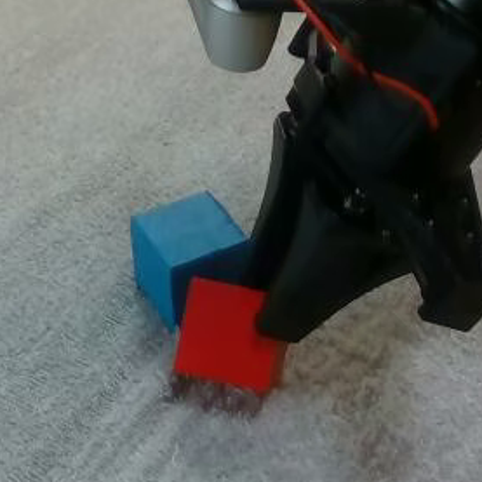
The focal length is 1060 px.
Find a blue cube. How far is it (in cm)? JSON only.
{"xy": [183, 241], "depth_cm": 45.1}
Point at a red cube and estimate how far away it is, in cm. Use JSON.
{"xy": [221, 348], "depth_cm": 43.0}
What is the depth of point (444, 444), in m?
0.420
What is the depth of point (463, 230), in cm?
33.5
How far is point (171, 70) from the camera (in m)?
0.616
